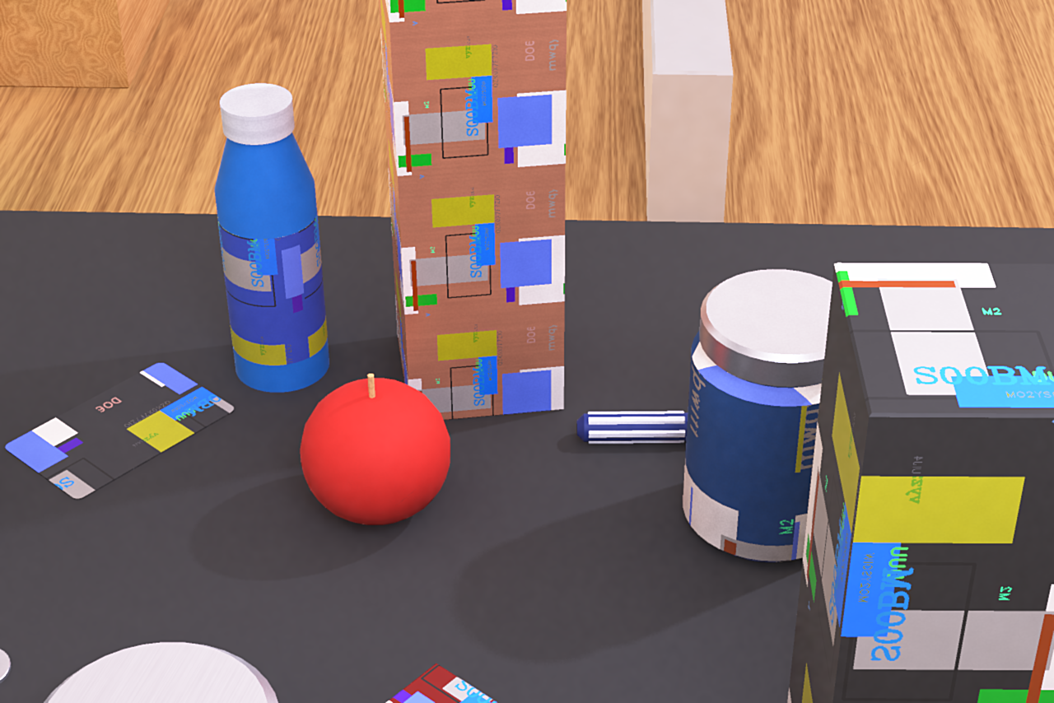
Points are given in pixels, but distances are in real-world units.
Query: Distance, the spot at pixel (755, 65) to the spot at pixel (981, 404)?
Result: Estimated: 257 centimeters.
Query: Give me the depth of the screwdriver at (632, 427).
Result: It's 79 centimeters away.
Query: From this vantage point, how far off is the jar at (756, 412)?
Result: Looks like 69 centimeters.
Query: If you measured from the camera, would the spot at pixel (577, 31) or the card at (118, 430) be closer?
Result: The nearer one is the card at (118, 430).
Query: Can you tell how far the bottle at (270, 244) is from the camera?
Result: Its depth is about 79 centimeters.
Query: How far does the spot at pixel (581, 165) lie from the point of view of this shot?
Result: I'd say 275 centimeters.
